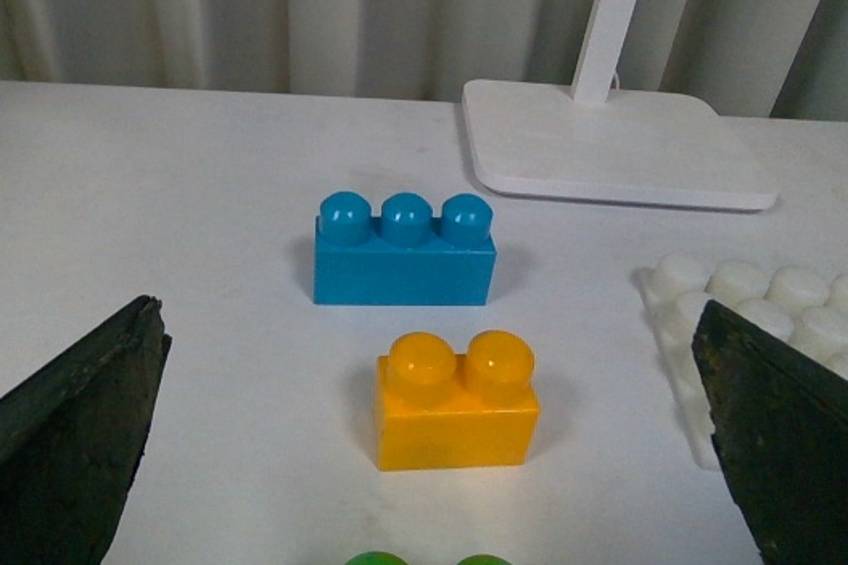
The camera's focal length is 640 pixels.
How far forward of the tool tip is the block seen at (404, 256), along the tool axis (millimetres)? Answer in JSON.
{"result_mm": 192}
